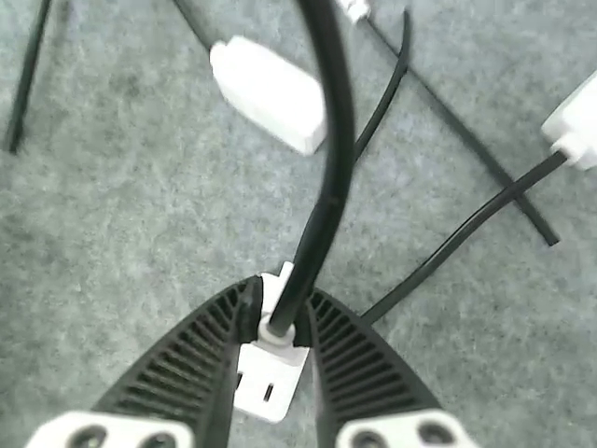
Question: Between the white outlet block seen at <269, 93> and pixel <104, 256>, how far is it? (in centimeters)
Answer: Roughly 9.7 centimeters.

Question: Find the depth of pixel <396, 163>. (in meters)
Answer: Roughly 0.187 meters.

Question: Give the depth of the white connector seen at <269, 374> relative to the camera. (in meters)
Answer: Roughly 0.159 meters.

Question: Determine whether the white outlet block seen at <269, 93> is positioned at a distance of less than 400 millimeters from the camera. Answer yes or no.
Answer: Yes.

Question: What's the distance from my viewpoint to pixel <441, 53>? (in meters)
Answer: Roughly 0.196 meters.

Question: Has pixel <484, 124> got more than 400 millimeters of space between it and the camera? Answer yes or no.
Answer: No.

